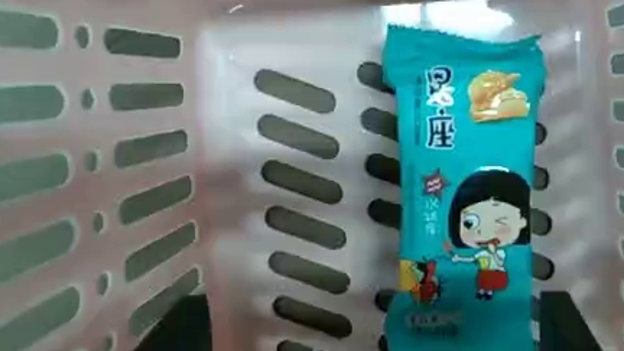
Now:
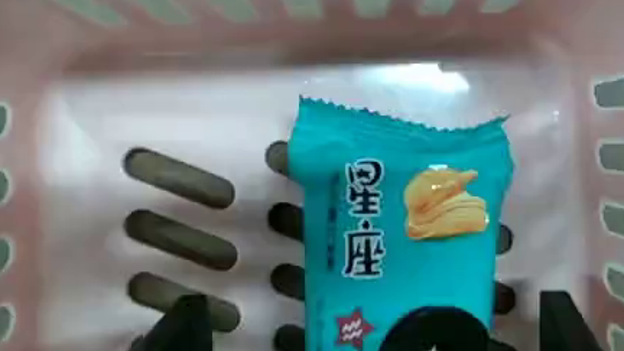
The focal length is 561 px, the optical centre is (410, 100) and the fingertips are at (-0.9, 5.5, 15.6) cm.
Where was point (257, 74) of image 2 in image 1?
[350, 11]
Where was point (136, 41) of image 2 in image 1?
out of view
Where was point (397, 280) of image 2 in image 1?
[464, 151]
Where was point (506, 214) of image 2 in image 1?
[541, 113]
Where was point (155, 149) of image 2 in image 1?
[277, 70]
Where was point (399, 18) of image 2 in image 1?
out of view
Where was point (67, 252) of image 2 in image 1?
[219, 144]
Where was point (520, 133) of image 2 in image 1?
[551, 49]
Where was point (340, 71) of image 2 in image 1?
[411, 7]
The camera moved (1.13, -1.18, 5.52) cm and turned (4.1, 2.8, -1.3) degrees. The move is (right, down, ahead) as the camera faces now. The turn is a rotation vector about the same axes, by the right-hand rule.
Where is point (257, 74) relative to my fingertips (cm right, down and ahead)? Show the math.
Match in image 1: (350, 11)
Lens distortion: small
With the camera's turn undone = (350, 11) rotated by (-4.1, -2.8, 1.3) degrees = (324, 50)
Disparity in x = 324 − 257 = 67 px
Pixels from centre = 324 − 410 = -86 px
Depth = (focal length × move right − pixels from centre × move ahead) ÷ disparity = (561 × 1.13 − (-86) × 5.52) ÷ 67 = (633.93 − (-474.72)) ÷ 67 = 1108.65 ÷ 67 = 16.5 cm
Right of the camera = (x − centre x) × depth ÷ focal length = (257 − 410) × 16.5 ÷ 561 = -4.5 cm
Down from the camera = (y − centre y) × depth ÷ focal length = (74 − 100) × 16.5 ÷ 561 = -0.8 cm
From the fingertips = (right, down, depth) − fingertips = (-4.5, -0.8, 16.5) − (-0.9, 5.5, 15.6) = (-3.6, -6.3, 0.9) cm
Between the fingers? no
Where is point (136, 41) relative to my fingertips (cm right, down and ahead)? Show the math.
Match in image 1: out of view, so can't triangulate
Estimated depth ≈ 15.5 cm
Right of the camera = (x − centre x) × depth ÷ focal length = (136 − 410) × 15.5 ÷ 561 = -7.6 cm
Down from the camera = (y − centre y) × depth ÷ focal length = (41 − 100) × 15.5 ÷ 561 = -1.6 cm
From the fingertips = (right, down, depth) − fingertips = (-7.6, -1.6, 15.5) − (-0.9, 5.5, 15.6) = (-6.7, -7.1, -0.1) cm
Between the fingers? no
